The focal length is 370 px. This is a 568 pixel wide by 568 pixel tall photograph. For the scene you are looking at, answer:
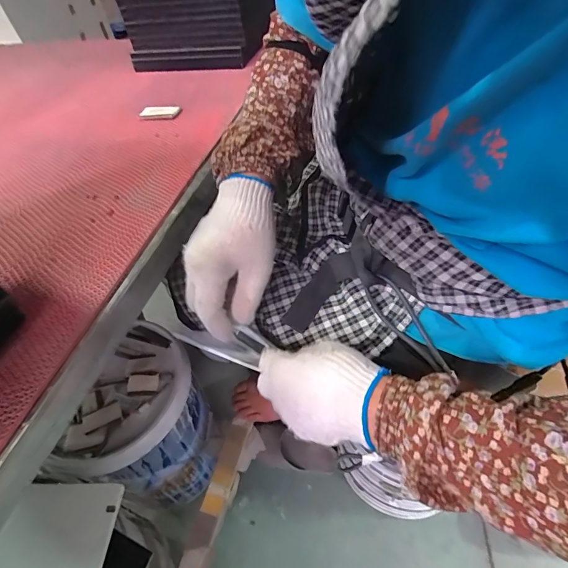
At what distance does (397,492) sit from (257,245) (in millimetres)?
564

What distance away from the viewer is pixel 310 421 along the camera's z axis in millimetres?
312

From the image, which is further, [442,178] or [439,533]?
[439,533]

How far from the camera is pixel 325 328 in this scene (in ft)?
1.30

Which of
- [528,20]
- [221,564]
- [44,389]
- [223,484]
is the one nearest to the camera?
[528,20]

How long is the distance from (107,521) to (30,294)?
334 mm

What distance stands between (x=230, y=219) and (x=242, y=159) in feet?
0.20

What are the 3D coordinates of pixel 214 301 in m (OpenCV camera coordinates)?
(-0.064, 0.016, 0.339)

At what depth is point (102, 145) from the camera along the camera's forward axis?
1.780 ft

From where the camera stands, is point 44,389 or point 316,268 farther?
point 316,268

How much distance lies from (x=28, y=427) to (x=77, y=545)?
305mm

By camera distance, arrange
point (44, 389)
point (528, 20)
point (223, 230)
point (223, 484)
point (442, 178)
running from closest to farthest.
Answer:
point (528, 20) → point (442, 178) → point (44, 389) → point (223, 230) → point (223, 484)

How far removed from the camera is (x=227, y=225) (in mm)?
337

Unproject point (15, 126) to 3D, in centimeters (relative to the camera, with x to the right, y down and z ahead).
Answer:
(-42.0, -24.6, 57.4)

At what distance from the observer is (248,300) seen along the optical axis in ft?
1.15

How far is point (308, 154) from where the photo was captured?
15.84 inches

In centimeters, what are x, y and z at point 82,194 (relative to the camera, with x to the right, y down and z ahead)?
(-24.6, -10.9, 44.8)

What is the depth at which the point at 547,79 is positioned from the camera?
0.14 m

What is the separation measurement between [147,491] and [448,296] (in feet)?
2.27

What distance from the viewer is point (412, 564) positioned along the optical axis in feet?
2.46

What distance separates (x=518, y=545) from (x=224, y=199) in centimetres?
89.9

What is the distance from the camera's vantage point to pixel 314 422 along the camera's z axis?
1.022 feet
